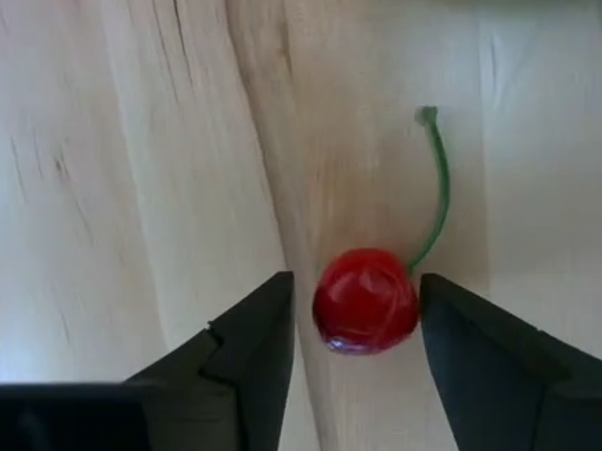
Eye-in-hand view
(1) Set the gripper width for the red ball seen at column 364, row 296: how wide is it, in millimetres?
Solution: 24 mm.
